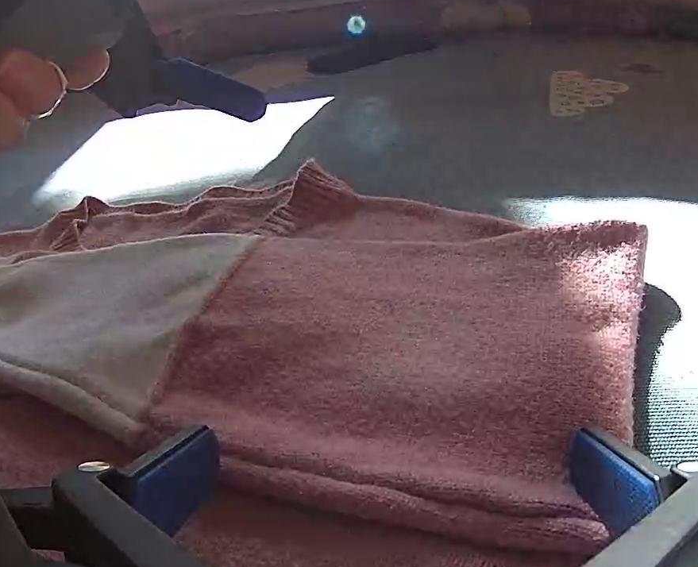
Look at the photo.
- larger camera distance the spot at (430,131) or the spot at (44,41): spot at (430,131)
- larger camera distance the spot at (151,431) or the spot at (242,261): spot at (242,261)
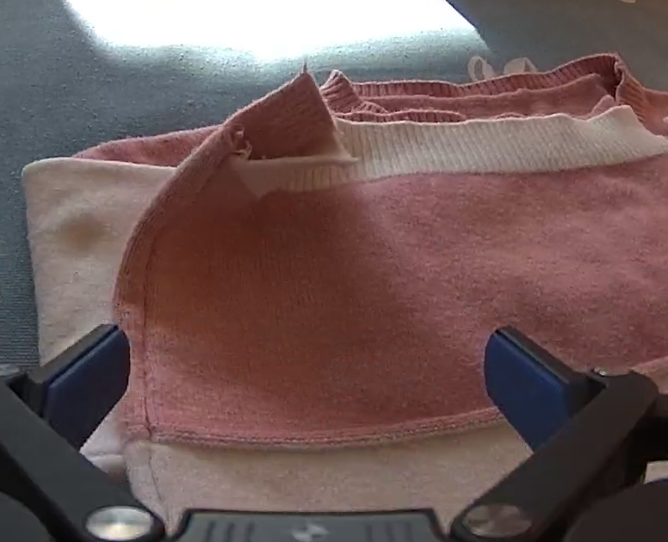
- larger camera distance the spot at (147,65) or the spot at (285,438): spot at (147,65)
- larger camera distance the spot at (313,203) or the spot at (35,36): spot at (35,36)
